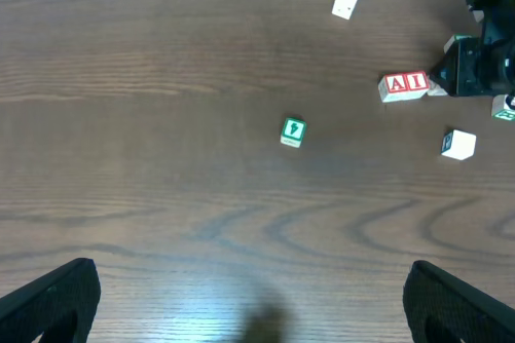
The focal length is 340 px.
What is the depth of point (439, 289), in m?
0.08
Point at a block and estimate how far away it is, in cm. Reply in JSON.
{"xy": [458, 142], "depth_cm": 45.5}
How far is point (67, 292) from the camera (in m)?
0.08
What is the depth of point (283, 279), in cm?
44.9
